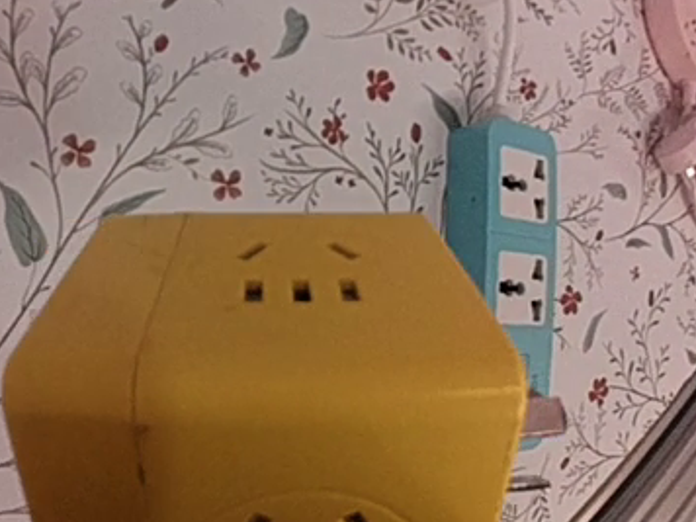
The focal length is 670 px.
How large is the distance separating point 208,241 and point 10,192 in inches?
6.31

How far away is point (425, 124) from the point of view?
32.3cm

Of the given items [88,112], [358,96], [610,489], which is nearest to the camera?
[88,112]

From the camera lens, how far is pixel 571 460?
1.225ft

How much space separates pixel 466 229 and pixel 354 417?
0.252 metres

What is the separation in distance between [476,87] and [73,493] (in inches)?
12.43

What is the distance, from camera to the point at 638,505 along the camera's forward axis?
0.413 meters

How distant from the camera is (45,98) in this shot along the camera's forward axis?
231 millimetres

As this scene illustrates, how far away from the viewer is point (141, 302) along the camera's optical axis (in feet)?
0.264

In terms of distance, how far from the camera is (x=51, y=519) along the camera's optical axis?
0.228 ft

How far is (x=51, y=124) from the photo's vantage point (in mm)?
232

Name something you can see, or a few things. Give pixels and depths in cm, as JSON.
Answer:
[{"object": "cube", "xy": [268, 421], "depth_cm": 6.7}]

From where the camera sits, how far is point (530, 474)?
355 mm

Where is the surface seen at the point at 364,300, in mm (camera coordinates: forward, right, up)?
(85, 2, -5)

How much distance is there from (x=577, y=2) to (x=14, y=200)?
356 mm

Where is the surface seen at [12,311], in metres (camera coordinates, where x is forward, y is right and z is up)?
(0.223, -0.122, -0.020)

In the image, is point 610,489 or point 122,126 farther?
point 610,489

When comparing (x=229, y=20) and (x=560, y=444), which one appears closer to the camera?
(x=229, y=20)
